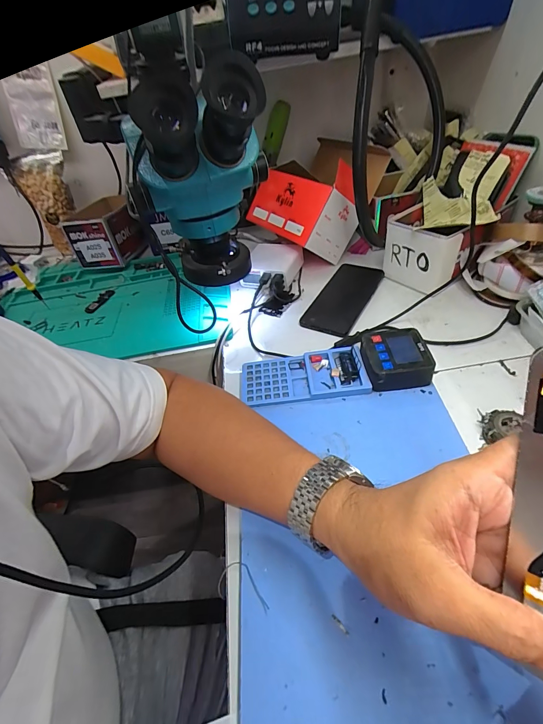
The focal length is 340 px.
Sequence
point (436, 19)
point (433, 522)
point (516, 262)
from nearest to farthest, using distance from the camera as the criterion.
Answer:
point (433, 522) → point (516, 262) → point (436, 19)

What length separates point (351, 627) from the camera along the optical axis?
244 millimetres

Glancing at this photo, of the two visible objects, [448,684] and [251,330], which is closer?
[448,684]

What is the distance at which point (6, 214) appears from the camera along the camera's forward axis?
30.01 inches

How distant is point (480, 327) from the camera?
0.440 m

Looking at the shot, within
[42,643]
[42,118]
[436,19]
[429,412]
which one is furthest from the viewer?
[42,118]

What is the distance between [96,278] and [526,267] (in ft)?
2.400

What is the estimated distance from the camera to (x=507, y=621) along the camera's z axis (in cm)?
14.8

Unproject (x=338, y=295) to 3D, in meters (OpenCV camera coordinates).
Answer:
(0.104, -0.104, 0.528)

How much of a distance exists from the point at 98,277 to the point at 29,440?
55.0 centimetres

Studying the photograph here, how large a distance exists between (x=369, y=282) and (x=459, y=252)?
12.9 centimetres

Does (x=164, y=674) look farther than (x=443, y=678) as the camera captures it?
Yes

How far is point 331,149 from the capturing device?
2.017 feet

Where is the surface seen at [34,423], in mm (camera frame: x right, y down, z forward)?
(-157, 41, 226)

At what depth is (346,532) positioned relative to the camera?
204mm

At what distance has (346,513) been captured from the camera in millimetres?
210

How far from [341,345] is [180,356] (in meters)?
0.231

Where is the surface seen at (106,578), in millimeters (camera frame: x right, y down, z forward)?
(-206, 271, 424)

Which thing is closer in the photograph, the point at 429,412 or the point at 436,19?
the point at 429,412

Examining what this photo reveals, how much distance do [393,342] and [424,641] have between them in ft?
0.887

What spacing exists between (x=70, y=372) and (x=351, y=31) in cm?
70.9

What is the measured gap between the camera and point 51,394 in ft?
0.775

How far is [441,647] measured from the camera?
0.760 ft
